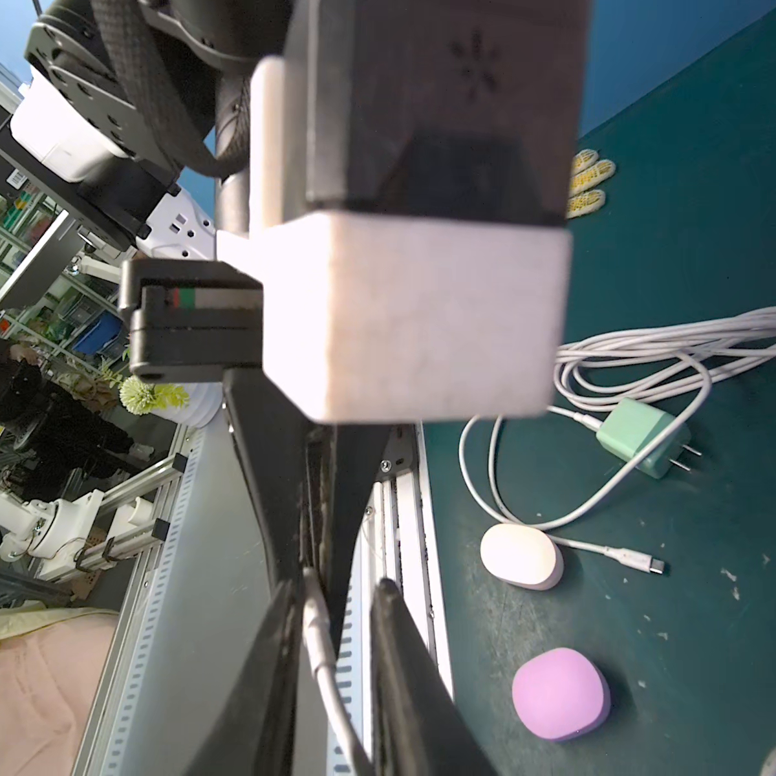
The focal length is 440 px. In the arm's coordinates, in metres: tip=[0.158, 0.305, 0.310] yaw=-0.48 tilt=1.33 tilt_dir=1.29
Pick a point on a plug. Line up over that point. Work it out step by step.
Plug: at (638, 421)
Going straight down, the gripper lands at: (655, 764)
Gap right in the picture ≈ 0.081 m, ignoring height (the point only appears left of the landing spot because of the viewpoint)
Gap up in the picture ≈ 0.180 m
Picture right, in the arm's axes = (cos(yaw), sin(yaw)) = (cos(-0.48), sin(-0.48)) = (0.887, -0.462)
Picture up, in the arm's axes = (-sin(yaw), cos(yaw)) = (0.462, 0.887)
Move = gap right * picture right + gap up * picture up = 0.081 * (0.887, -0.462) + 0.180 * (0.462, 0.887) = (0.155, 0.122) m
Target = tip + move = (0.158, 0.305) + (0.155, 0.122) = (0.313, 0.427) m
Length of the move = sqrt(0.155^2 + 0.122^2) = 0.197 m
Lined up already (within 0.02 m)? 0.197 >= 0.02, so no
